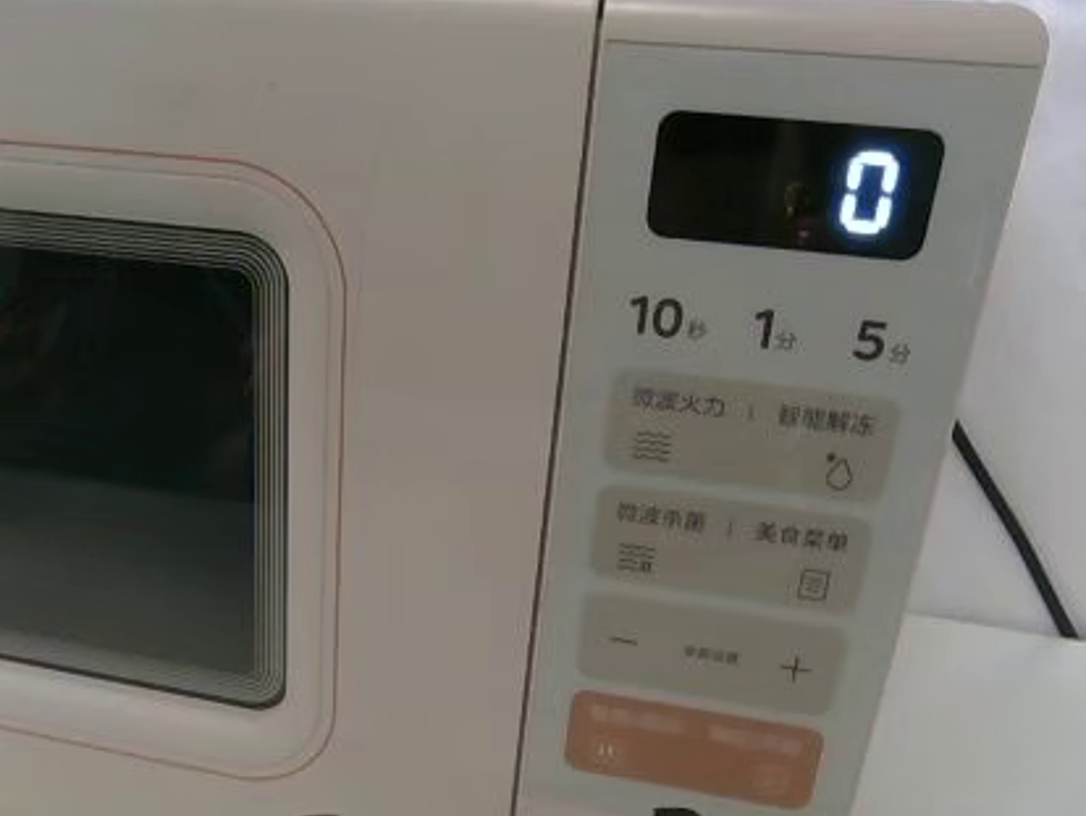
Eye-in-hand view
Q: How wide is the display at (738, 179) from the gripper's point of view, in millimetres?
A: 23
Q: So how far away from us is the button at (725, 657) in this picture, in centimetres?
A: 23.7
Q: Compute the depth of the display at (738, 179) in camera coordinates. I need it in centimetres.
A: 20.0
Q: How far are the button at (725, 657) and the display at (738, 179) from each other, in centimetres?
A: 10.5
